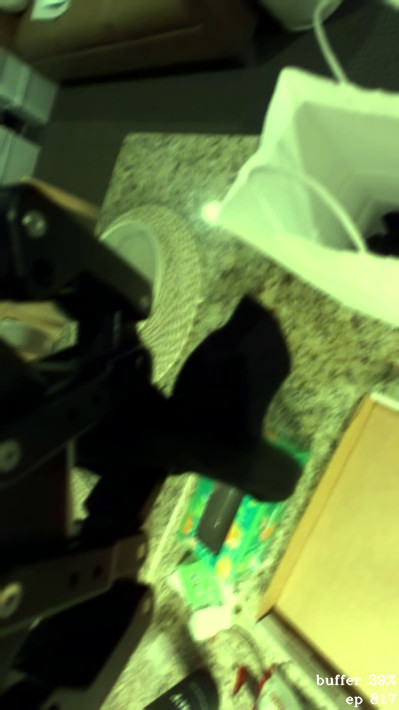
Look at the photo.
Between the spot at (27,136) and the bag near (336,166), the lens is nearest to the bag near (336,166).
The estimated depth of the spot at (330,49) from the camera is 1.64 m.
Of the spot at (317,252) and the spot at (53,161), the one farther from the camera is the spot at (53,161).
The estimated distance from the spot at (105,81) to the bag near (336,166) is 2.80 m.
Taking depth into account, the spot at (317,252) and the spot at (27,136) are 3.67 m apart.
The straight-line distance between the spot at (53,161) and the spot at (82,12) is 1.09 m.
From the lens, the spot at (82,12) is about 2.07 m away.
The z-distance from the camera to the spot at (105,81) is 2.66 m.
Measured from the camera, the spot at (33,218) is 0.08 m away.
